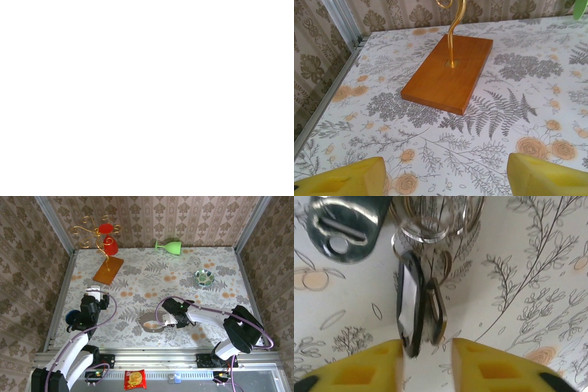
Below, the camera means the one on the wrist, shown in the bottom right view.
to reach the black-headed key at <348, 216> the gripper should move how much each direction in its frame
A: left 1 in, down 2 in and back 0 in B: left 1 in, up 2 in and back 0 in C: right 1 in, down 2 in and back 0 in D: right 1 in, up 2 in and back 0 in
B
